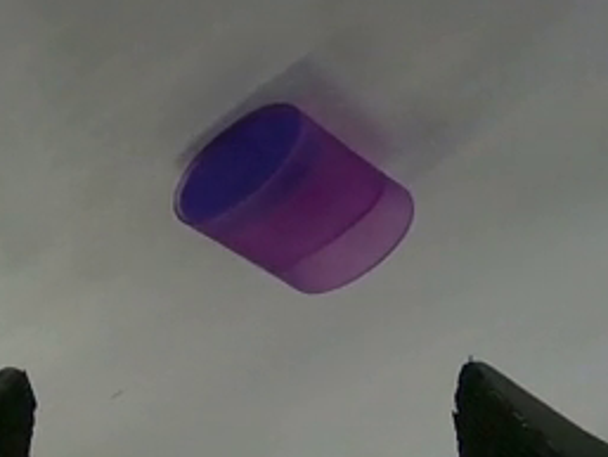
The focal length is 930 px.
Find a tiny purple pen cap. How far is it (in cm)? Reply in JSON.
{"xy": [275, 190], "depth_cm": 13.9}
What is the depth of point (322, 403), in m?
0.228
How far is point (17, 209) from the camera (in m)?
0.149
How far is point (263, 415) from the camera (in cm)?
22.7
